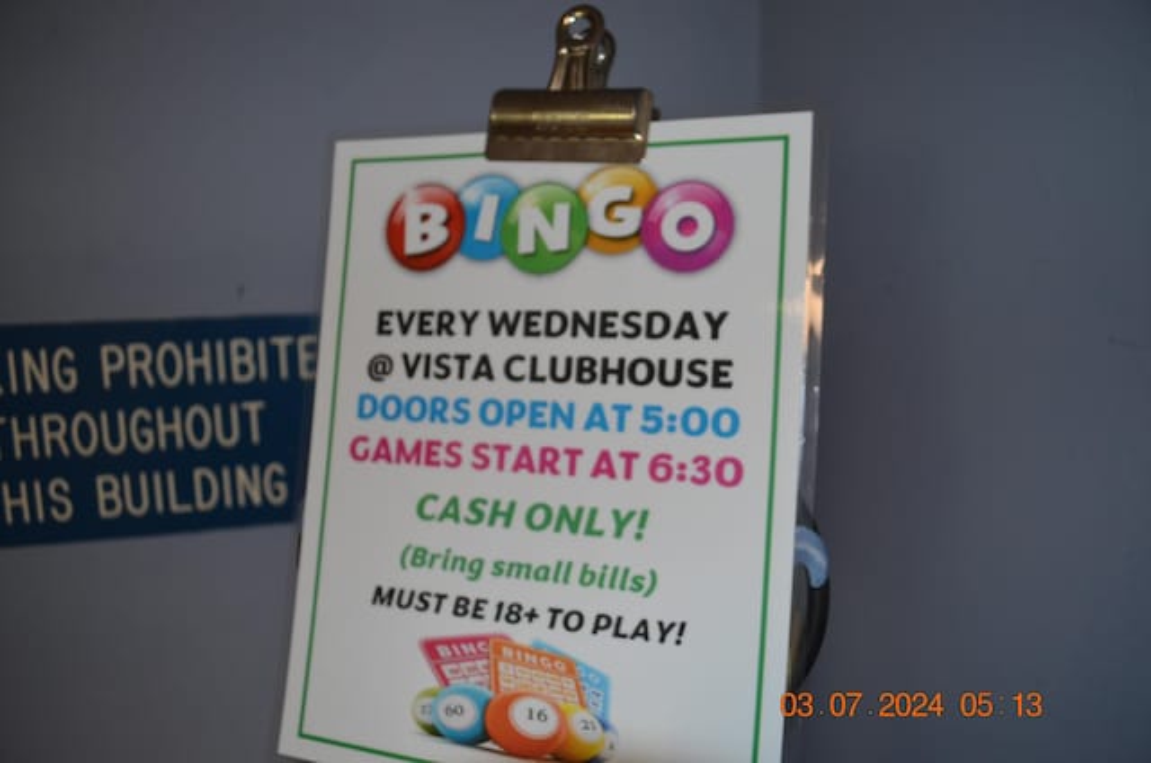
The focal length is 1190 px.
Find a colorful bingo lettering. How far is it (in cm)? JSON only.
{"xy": [560, 220], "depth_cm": 53.8}
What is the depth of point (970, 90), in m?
0.597
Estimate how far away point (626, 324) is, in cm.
52.5
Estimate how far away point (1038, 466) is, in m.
0.561
